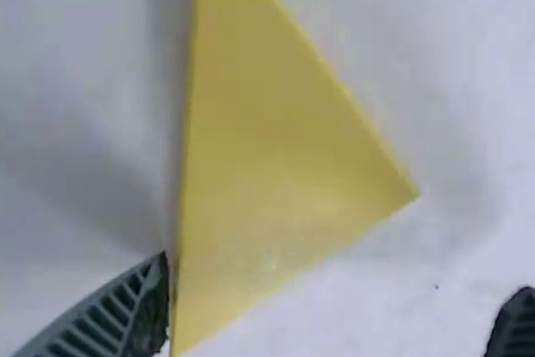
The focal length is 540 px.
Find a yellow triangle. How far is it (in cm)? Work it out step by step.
Pixel: (290, 172)
Opposite edges: (185, 127), (381, 140)
Apparent span = sqrt((381 - 185)^2 + (140 - 127)^2) = 196 px
True span: about 4.2 cm
Distance from the camera = focal length * true span / apparent span = 540 * 4.2 / 196 = 11.6 cm
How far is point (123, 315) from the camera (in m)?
0.104
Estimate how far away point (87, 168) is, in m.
0.120
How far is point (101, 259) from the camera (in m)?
0.129
